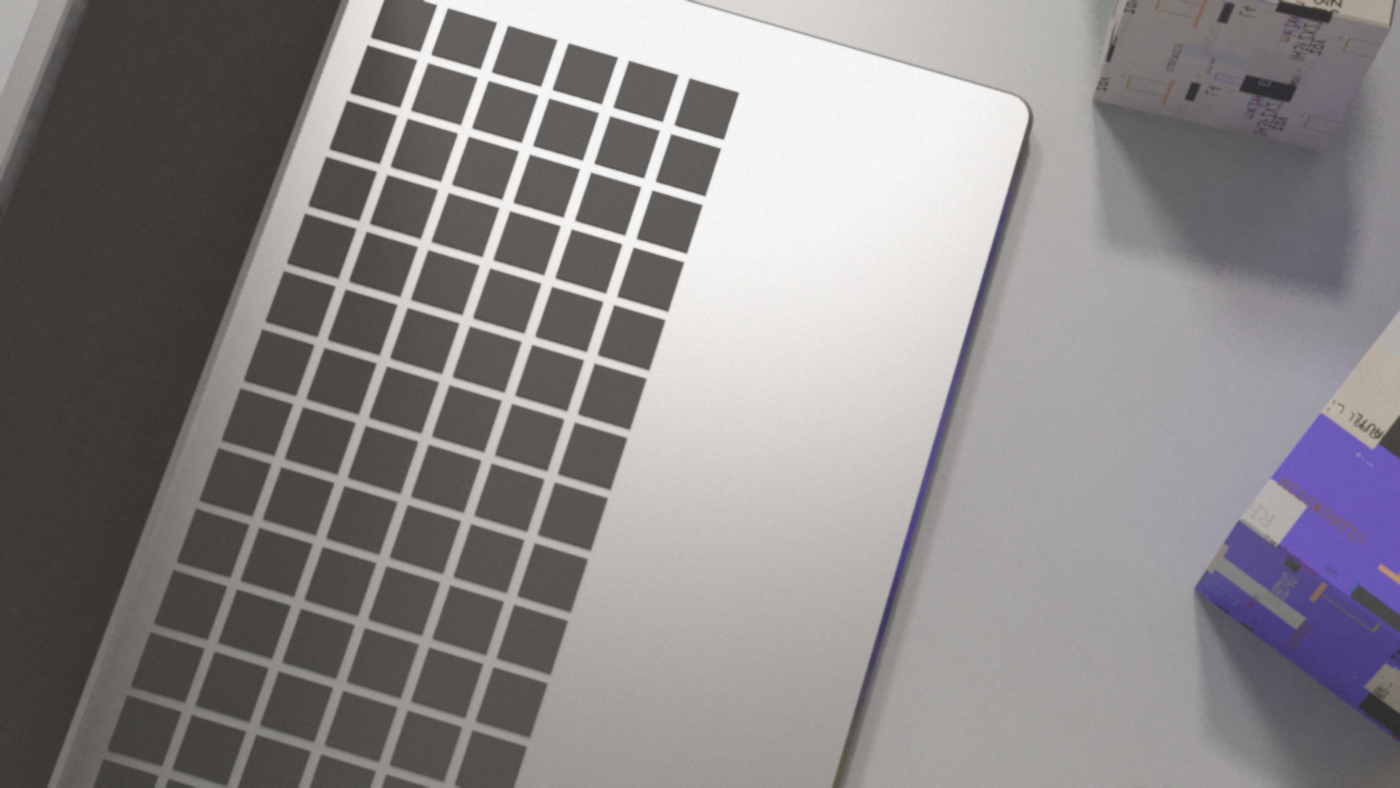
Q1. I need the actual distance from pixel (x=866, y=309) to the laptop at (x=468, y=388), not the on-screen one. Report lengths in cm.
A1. 11.9

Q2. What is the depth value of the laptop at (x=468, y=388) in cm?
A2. 96.3

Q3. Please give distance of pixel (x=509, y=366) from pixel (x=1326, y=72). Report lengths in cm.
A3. 25.1

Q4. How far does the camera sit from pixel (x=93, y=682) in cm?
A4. 92.9

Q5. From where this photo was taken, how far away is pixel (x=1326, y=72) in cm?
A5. 95.9

